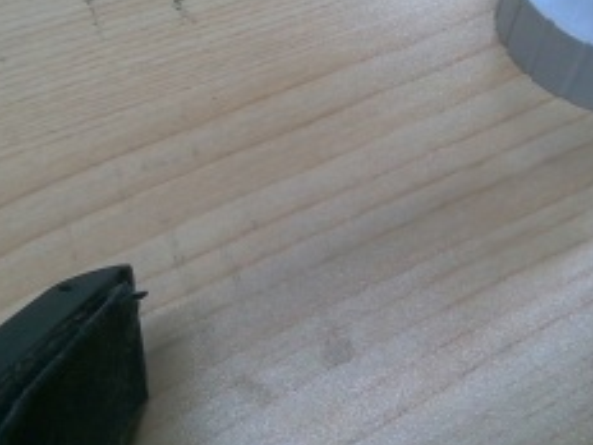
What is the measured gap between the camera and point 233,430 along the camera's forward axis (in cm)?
9.2

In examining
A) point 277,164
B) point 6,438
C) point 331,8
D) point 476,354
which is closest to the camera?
point 6,438

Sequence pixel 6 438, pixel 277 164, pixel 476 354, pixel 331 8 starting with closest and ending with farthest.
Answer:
pixel 6 438 → pixel 476 354 → pixel 277 164 → pixel 331 8

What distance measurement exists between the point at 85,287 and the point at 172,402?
29 mm

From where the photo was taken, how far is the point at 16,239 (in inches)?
4.53

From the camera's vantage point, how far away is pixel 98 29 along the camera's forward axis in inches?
5.71

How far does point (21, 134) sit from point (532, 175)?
111 millimetres

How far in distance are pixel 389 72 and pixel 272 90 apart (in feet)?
0.090

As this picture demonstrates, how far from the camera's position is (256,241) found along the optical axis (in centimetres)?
11.0

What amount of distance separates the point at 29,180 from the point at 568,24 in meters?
0.118

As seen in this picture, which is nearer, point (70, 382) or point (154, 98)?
point (70, 382)

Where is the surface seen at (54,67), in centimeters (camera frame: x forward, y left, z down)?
(13.9, 5.7, -3.7)

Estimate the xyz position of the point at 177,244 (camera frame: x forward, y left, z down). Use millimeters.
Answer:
(111, 23, 4)

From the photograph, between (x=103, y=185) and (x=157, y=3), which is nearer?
(x=103, y=185)

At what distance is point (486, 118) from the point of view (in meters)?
0.121

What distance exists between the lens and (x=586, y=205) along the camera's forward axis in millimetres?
108

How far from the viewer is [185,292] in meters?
0.106

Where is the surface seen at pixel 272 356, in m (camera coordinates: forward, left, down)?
(0.098, 0.004, 0.024)

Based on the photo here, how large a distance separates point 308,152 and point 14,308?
0.065 m

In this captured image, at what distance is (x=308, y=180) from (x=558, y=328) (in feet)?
0.186

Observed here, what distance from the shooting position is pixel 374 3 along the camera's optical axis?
14.2 centimetres

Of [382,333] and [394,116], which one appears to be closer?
[382,333]

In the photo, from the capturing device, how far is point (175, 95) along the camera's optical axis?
0.132 metres
